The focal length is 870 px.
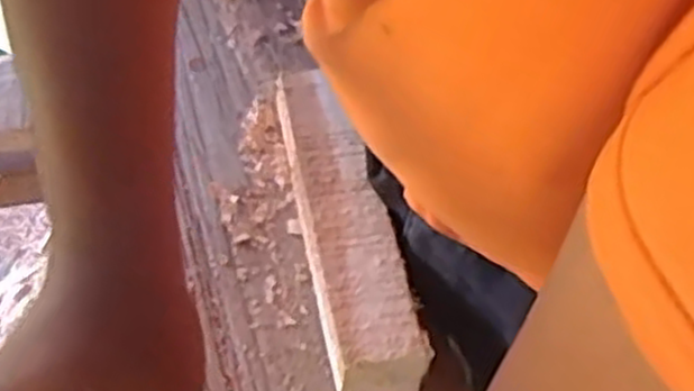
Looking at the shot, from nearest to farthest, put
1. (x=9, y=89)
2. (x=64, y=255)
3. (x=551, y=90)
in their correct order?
(x=551, y=90) < (x=64, y=255) < (x=9, y=89)

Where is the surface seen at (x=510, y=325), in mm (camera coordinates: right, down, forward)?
(90, 72, 487)

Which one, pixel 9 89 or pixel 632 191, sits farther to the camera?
pixel 9 89

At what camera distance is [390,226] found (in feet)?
1.722

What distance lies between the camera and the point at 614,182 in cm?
20.3

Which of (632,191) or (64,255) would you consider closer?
(632,191)

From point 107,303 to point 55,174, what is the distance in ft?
0.190

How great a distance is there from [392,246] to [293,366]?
92mm

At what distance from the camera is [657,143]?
0.616 ft

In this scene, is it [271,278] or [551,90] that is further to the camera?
[271,278]

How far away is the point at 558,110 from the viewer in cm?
22.7

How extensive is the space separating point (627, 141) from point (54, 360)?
184mm

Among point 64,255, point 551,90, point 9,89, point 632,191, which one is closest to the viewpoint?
point 632,191

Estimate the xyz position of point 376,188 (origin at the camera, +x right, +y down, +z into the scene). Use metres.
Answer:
(0.018, -0.004, 0.527)

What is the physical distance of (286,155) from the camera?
1.993 feet

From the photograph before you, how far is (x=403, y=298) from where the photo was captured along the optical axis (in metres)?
0.491

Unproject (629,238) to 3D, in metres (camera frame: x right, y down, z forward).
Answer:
(0.062, 0.010, 0.194)

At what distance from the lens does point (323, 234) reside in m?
0.518

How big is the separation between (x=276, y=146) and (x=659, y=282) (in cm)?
44.1

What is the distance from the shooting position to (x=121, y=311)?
280 millimetres

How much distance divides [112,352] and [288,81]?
0.357m

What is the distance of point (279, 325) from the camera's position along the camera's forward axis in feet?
1.709
